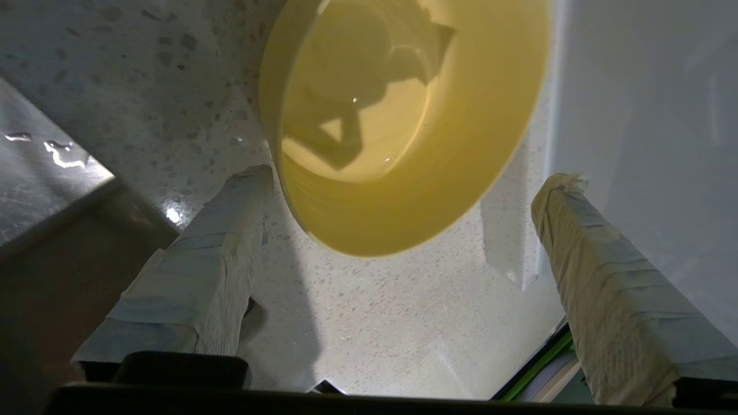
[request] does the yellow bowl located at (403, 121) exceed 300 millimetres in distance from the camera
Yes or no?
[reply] no
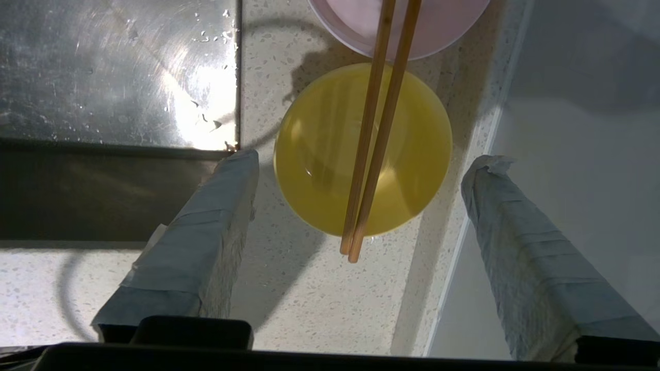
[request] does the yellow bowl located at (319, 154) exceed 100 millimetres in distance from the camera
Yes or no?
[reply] yes
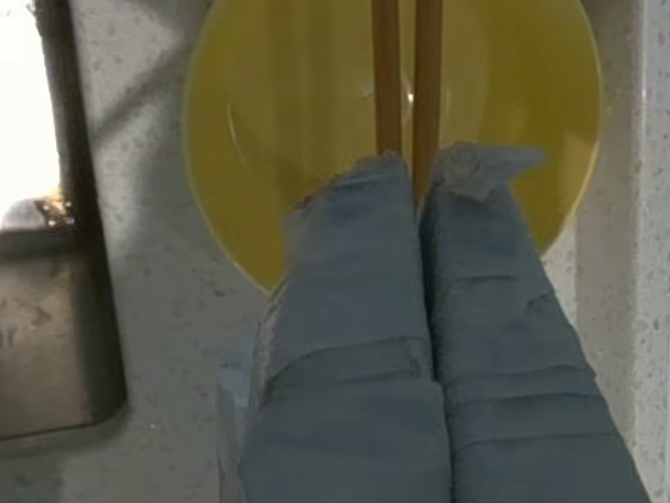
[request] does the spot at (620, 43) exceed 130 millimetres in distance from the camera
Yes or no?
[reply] yes
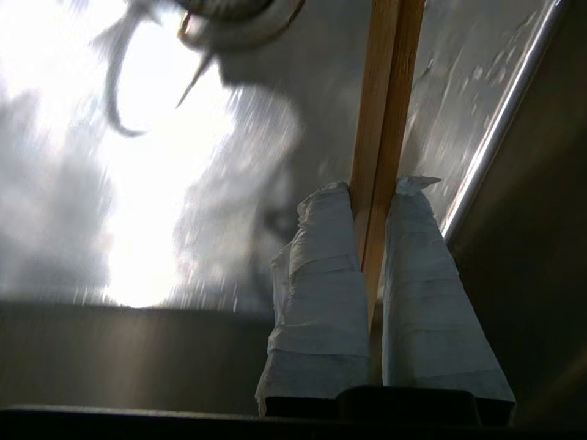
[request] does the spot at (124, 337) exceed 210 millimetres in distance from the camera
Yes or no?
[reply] yes
